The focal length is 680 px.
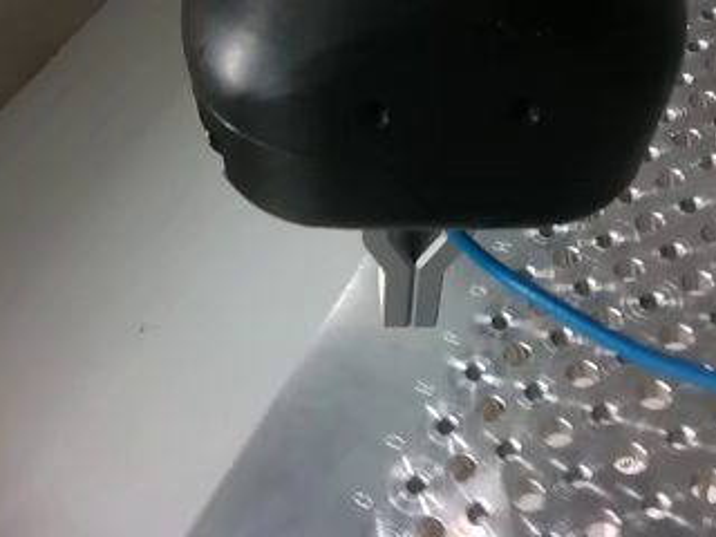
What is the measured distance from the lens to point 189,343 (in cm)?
124.4

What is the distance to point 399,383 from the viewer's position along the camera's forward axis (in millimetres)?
221

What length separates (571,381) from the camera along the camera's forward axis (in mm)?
200

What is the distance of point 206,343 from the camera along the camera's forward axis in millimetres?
1228

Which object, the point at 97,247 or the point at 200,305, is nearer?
the point at 200,305

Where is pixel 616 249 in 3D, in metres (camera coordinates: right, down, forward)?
(0.085, -0.006, 0.224)

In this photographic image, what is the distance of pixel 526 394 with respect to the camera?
0.664 feet

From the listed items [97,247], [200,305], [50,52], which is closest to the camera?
[200,305]

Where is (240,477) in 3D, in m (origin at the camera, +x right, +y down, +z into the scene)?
(-0.038, 0.068, 0.220)

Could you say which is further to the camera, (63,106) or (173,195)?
(63,106)

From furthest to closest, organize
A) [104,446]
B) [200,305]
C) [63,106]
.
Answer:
[63,106] > [200,305] > [104,446]

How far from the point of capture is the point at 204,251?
1.39 meters

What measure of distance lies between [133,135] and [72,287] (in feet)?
1.63

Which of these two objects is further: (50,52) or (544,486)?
(50,52)

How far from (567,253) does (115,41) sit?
7.395 ft

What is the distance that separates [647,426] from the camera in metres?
0.18

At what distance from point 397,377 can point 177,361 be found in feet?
3.51

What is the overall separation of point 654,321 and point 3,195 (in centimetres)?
195.7

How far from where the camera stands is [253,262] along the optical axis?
1316mm

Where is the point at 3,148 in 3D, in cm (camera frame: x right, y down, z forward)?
(-104.2, -35.1, 201.7)

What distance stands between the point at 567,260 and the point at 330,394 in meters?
0.09

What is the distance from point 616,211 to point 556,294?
0.125 ft

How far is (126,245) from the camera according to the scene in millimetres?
1504
